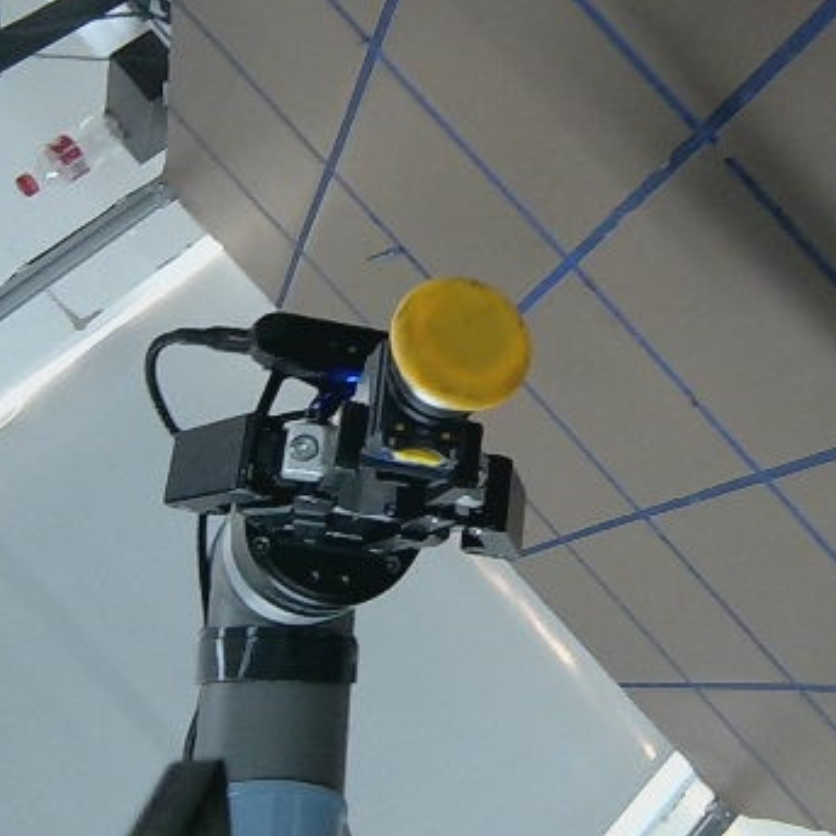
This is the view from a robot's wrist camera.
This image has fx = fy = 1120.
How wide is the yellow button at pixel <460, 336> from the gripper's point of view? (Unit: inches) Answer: 1.5 inches
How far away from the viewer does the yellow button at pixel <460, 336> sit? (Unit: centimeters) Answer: 31.7 centimeters
